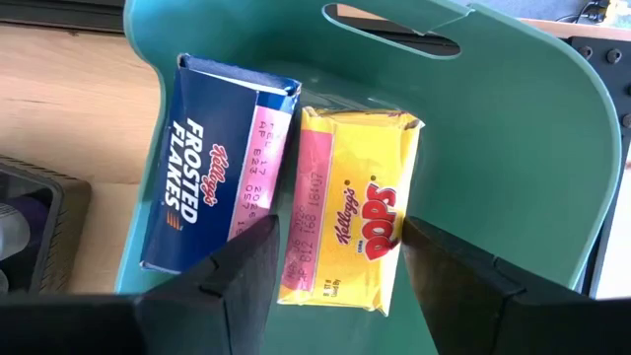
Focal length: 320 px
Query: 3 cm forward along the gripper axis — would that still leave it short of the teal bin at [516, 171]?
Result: yes
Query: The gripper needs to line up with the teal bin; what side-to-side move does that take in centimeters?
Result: 8.6 cm right
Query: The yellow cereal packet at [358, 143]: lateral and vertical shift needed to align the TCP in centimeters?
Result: 0.4 cm right, 2.9 cm up
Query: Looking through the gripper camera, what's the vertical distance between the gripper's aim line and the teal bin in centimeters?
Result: 0.4 cm up
